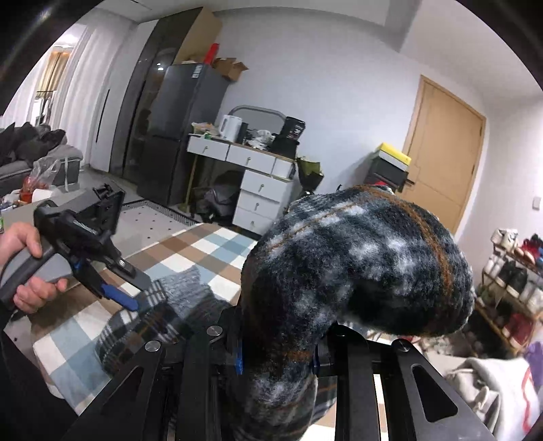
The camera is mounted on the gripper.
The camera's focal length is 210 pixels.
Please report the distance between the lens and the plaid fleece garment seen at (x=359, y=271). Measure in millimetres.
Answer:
68 mm.
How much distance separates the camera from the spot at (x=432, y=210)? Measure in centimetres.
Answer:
159.6 cm.
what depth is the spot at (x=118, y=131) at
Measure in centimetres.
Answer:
159.8 cm.
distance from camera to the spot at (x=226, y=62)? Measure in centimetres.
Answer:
145.3 cm.
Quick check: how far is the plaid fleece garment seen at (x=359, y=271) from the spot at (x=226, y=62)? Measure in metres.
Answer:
2.195 m.
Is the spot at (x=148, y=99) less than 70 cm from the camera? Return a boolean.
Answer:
False
